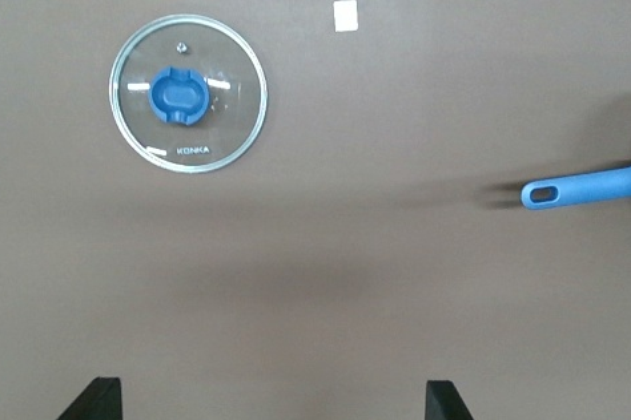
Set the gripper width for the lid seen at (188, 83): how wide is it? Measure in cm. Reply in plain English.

To fit around the lid seen at (188, 83), the fingers should spread 17.4 centimetres.

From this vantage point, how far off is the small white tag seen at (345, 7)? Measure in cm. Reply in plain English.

The distance between the lens and the small white tag seen at (345, 7) is 56.2 centimetres.

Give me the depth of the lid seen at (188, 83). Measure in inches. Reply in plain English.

The distance from the camera to the lid seen at (188, 83) is 20.9 inches.

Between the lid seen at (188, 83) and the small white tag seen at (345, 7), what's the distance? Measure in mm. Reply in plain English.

Measured point to point, the lid seen at (188, 83) and the small white tag seen at (345, 7) are 190 millimetres apart.

